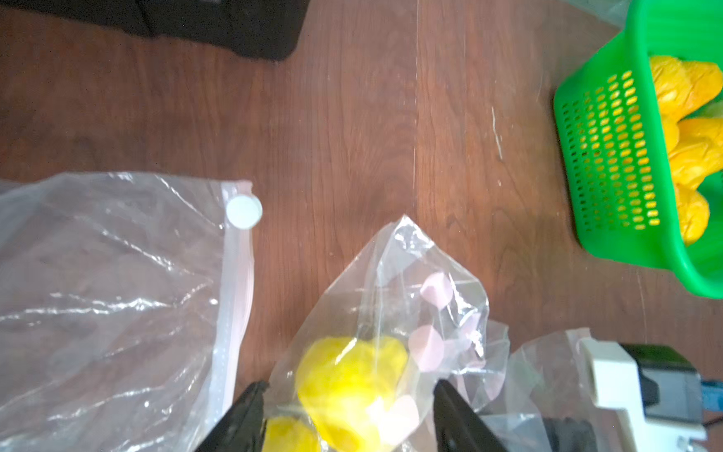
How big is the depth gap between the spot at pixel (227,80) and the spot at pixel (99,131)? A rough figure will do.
3 cm
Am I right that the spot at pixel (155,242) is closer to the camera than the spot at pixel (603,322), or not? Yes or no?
yes
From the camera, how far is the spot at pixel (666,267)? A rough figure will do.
25 cm
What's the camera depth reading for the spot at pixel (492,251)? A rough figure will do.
28 cm
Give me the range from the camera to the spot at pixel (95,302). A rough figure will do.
17 cm
